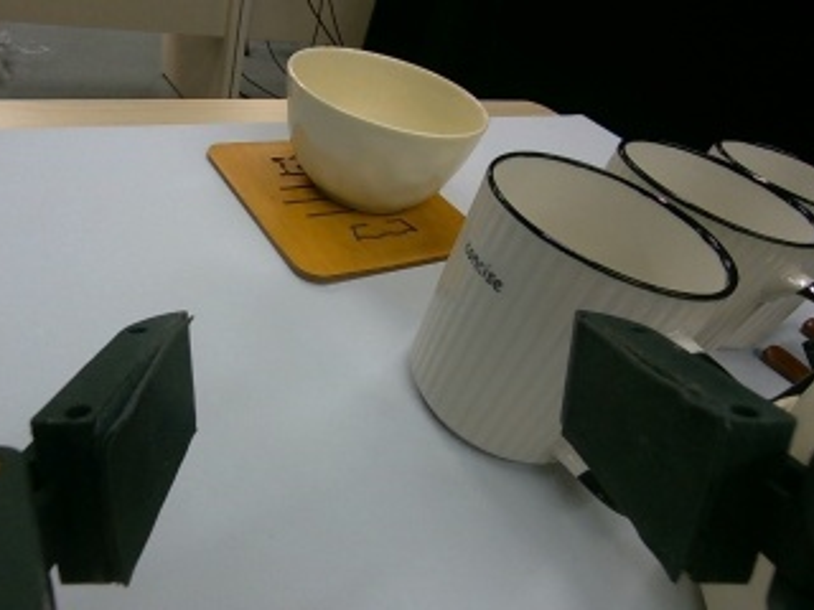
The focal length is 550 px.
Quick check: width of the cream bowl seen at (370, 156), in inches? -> It measures about 4.0in.
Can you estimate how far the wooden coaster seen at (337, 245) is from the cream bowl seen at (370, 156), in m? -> My estimate is 0.050m.
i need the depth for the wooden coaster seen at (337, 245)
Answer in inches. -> Maybe 11.9in.
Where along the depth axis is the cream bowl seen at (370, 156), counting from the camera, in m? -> The cream bowl seen at (370, 156) sits about 0.287m away.
